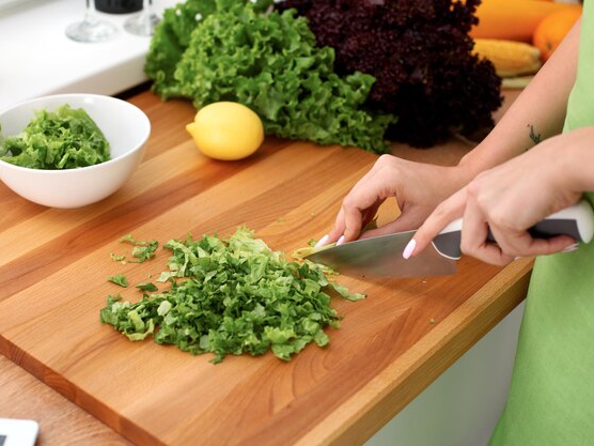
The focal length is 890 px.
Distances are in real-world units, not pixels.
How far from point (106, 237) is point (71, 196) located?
8 centimetres

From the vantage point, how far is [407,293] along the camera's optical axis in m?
1.18

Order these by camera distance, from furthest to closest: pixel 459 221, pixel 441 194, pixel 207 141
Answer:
1. pixel 207 141
2. pixel 441 194
3. pixel 459 221

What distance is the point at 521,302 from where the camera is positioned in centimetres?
130

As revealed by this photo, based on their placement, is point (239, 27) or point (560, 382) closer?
point (560, 382)

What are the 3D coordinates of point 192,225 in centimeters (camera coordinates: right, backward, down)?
(-15, -131, 0)

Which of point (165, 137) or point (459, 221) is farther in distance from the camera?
point (165, 137)

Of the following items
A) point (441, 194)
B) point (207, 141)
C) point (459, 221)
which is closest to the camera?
point (459, 221)

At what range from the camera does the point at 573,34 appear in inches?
44.6

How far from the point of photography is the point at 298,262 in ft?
3.98

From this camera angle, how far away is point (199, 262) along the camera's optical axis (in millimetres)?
1172

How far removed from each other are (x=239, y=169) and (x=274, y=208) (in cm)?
13

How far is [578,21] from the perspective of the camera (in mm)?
1110

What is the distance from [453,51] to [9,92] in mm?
750

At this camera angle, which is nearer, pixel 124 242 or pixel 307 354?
pixel 307 354

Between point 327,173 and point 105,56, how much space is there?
49cm

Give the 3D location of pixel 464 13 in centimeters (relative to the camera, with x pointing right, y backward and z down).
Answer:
(29, -153, -36)

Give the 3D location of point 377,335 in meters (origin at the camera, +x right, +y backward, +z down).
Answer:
(0.10, -1.11, 0.14)

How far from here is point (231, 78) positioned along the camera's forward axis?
149 cm

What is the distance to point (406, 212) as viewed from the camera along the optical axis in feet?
4.04

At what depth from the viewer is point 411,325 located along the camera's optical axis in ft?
3.70

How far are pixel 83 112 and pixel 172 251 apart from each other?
0.27 meters

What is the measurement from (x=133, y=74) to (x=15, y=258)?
1.76ft
